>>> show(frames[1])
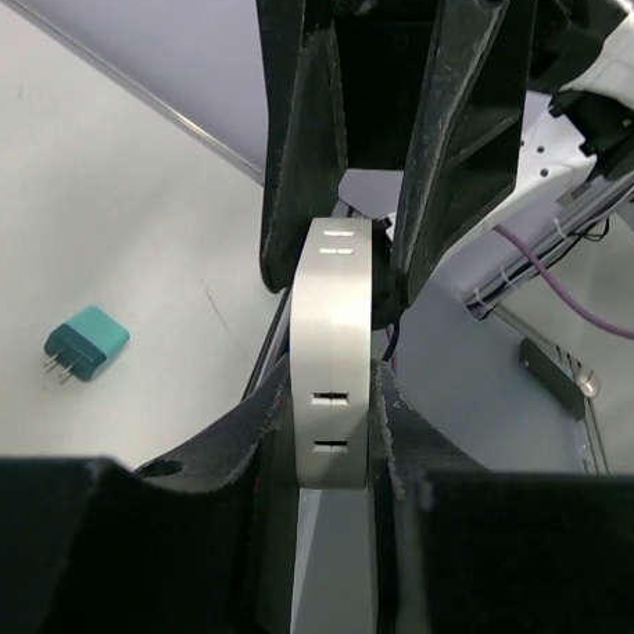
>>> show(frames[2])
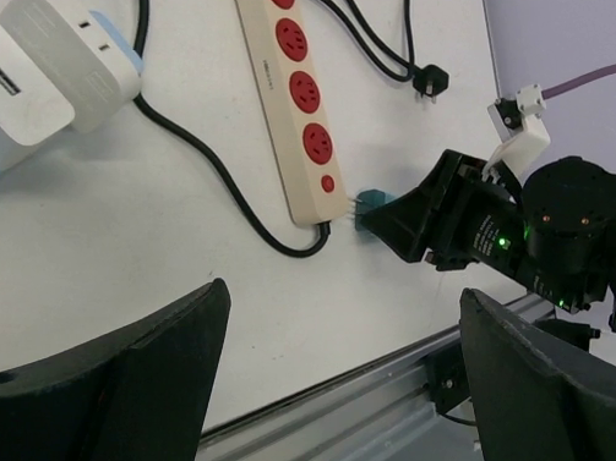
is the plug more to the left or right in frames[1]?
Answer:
left
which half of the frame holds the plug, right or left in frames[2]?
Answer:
right
